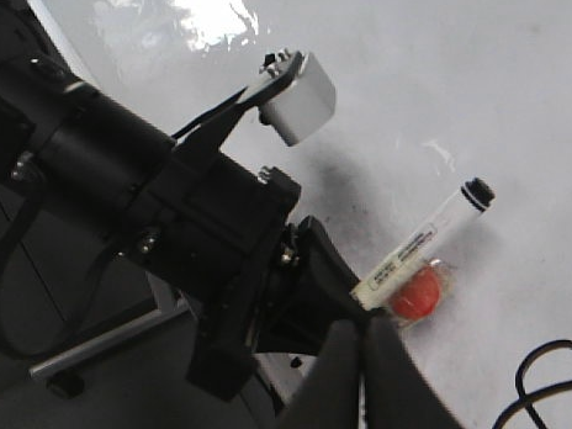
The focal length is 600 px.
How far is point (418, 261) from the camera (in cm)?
27.9
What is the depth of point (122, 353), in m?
1.297
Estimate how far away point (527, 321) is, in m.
0.290
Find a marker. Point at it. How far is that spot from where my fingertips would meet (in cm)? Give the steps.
Where the fingertips would meet: at (367, 363), depth ≈ 11.7 cm
Marker: at (466, 205), depth ≈ 26.4 cm
Ahead = object depth - fingertip depth = 26.4 - 11.7 = 14.7 cm
Right of the fingertips ≈ 4.5 cm
Down from the fingertips ≈ -2.9 cm
Straight-line distance = sqrt(ahead^2 + right^2 + down^2) = sqrt(14.7^2 + 4.5^2 + (-2.9)^2) = 15.6 cm
